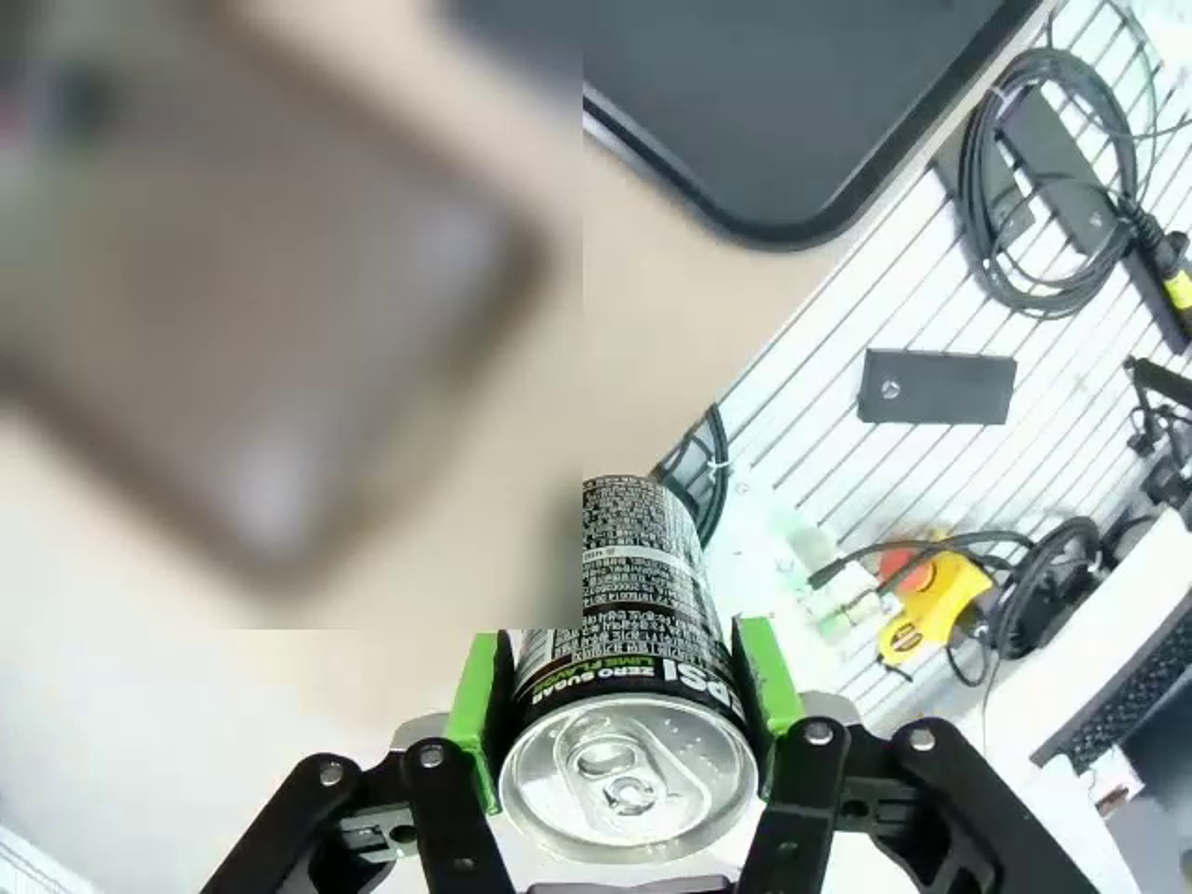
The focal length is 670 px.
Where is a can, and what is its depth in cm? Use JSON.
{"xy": [630, 764], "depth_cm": 11.4}
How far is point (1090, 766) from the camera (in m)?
0.732
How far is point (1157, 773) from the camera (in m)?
0.685
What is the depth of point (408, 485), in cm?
37.1
